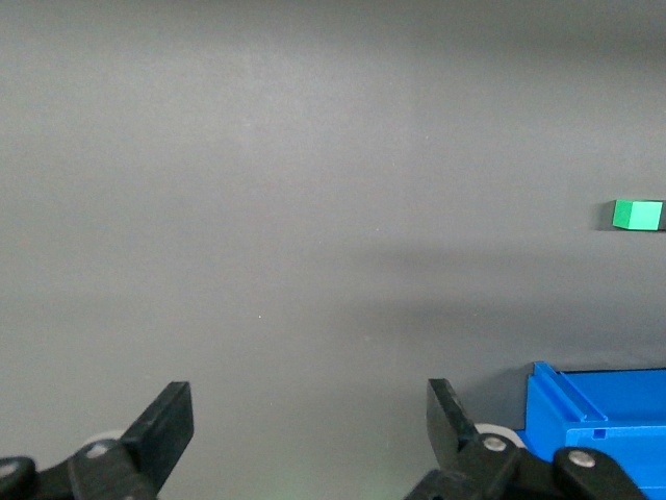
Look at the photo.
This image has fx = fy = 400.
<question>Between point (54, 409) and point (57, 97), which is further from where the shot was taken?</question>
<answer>point (54, 409)</answer>
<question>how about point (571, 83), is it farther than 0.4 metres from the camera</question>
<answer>Yes.</answer>
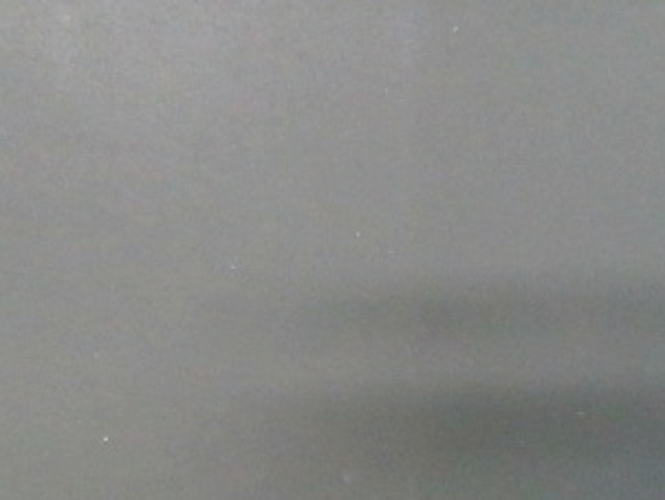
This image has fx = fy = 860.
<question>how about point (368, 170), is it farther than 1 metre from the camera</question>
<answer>No.</answer>
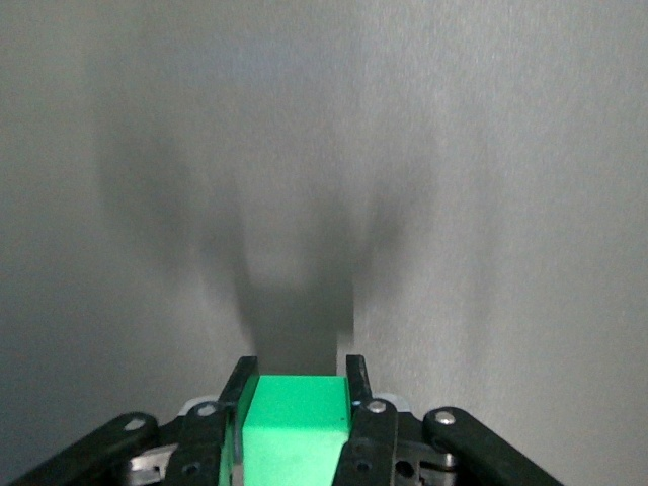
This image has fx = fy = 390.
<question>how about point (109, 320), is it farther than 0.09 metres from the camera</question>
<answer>Yes.</answer>
